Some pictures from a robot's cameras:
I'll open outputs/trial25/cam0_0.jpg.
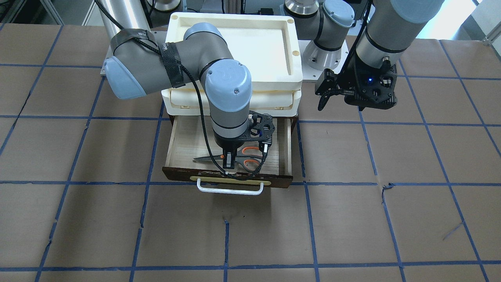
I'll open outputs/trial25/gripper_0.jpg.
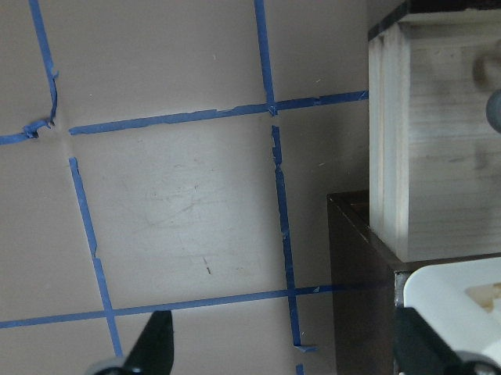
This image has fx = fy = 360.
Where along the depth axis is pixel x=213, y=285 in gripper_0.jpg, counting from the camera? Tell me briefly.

0.470 m, roughly.

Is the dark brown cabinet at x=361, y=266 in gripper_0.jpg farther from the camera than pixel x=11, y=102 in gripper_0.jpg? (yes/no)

No.

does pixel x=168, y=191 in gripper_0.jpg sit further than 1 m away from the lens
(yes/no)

No.

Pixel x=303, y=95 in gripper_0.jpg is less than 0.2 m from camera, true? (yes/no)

No.

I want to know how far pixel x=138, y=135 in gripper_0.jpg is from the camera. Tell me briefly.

0.424 m from the camera.

